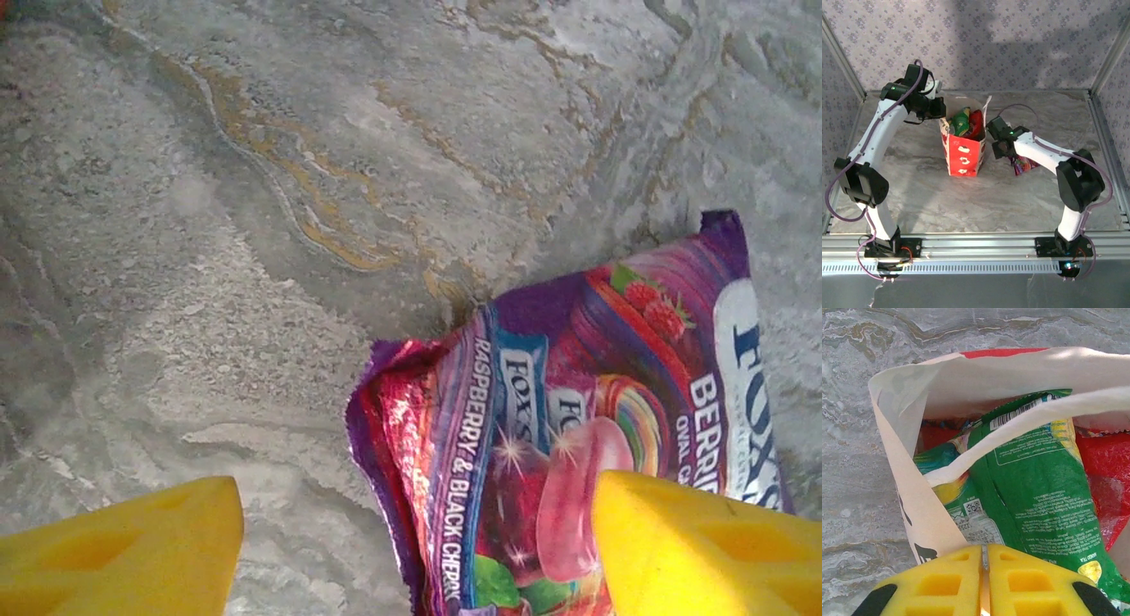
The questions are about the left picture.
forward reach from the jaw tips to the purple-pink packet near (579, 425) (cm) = 4.0
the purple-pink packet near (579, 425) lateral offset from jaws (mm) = right 44
